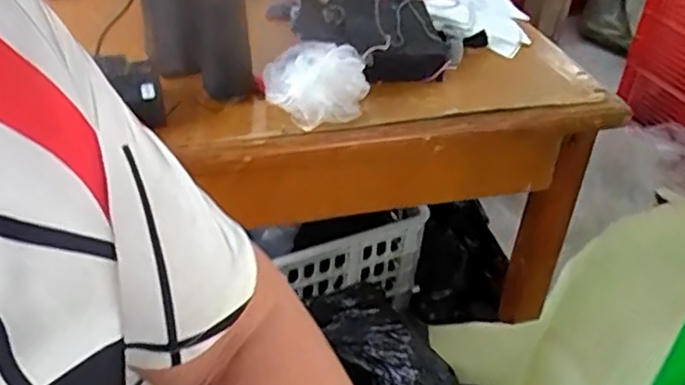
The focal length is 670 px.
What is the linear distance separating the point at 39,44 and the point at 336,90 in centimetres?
41.5

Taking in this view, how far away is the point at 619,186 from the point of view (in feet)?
4.83

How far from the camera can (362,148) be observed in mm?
649

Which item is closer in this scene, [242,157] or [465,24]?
[242,157]

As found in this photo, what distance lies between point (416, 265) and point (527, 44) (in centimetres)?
43.4

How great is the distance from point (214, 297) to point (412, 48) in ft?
1.52

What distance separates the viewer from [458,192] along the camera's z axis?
0.71 meters

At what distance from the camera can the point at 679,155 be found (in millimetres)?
1534

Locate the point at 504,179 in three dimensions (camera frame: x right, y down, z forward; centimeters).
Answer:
(17.6, -1.5, 72.8)

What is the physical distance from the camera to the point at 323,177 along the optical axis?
65.9 cm

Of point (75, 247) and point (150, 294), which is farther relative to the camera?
point (150, 294)

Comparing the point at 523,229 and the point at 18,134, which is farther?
the point at 523,229

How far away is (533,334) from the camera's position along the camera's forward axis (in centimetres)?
113.7

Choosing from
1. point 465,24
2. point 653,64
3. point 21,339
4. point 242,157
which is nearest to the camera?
point 21,339

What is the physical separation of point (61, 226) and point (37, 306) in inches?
1.13

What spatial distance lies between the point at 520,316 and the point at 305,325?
1.998ft

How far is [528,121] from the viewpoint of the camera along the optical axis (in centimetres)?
68.4

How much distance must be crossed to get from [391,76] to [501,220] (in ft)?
2.33

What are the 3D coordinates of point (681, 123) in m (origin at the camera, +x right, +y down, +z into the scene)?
(0.821, -0.167, 1.620)

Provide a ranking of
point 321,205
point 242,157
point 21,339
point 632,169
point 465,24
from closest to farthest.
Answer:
point 21,339, point 242,157, point 321,205, point 465,24, point 632,169

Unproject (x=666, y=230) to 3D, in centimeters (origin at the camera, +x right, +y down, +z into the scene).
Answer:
(61.5, 7.3, 127.2)

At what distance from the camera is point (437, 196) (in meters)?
0.71

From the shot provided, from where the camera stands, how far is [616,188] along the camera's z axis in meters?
1.47
